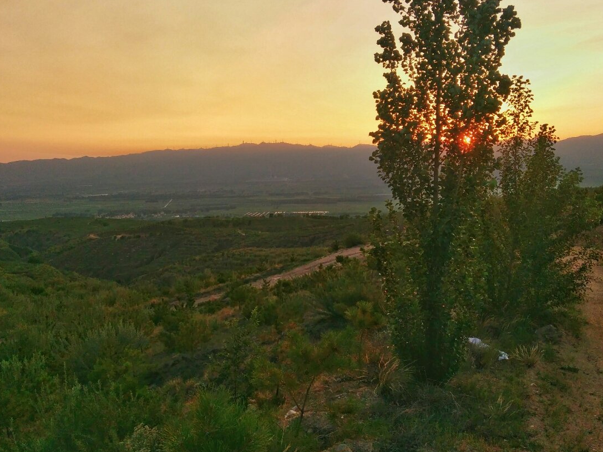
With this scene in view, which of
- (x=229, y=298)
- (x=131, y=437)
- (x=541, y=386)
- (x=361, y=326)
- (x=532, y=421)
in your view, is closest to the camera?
(x=131, y=437)

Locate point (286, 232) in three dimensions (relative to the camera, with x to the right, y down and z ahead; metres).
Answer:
(-1.65, 0.70, 46.22)

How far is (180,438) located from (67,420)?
213cm

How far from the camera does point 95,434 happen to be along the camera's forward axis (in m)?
4.48

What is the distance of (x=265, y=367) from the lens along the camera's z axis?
17.7 ft

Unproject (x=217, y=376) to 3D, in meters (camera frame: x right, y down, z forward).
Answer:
(-1.44, 2.57, 7.14)

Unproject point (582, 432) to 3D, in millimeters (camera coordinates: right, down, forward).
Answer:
(3452, 2529, 4997)

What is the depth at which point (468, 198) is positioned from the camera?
18.0ft

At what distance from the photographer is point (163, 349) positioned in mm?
10209

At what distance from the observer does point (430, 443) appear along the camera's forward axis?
4.65m

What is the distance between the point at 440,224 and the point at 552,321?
18.2 ft

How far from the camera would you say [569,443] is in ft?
15.7

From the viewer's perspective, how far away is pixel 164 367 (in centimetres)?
899

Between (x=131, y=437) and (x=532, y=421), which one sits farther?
(x=532, y=421)

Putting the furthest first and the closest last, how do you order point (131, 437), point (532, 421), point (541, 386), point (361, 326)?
point (361, 326)
point (541, 386)
point (532, 421)
point (131, 437)

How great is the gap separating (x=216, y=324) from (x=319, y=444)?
7486 millimetres

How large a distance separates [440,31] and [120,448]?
20.4 ft

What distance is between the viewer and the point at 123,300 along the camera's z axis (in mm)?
16936

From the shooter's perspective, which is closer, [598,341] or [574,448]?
[574,448]

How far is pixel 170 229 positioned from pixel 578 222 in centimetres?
4611

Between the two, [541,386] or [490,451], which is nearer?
[490,451]

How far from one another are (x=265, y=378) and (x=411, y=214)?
295 centimetres

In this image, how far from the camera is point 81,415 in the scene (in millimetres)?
4581
